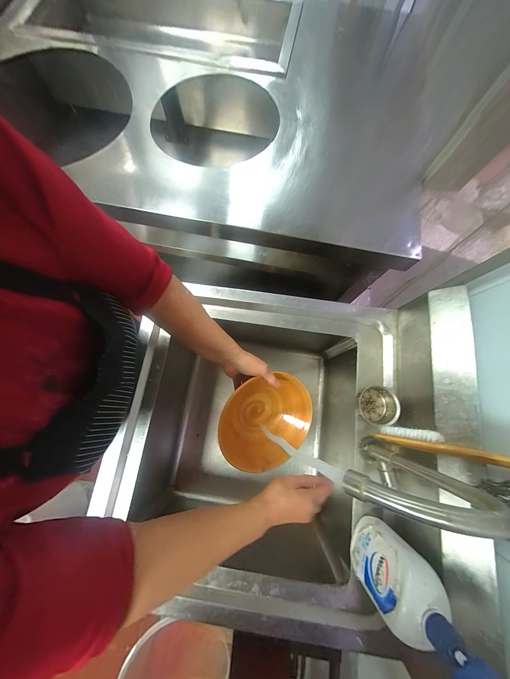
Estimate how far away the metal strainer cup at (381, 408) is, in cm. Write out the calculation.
Endpoints: (357, 405), (400, 405)
Physical size ≈ 8.4 cm
Size in pixels = 400 − 357 = 43 px
Focal length ≈ 210 px
Depth = focal length × physical size / size in pixels = 210 × 8.4 / 43 = 41.0 cm
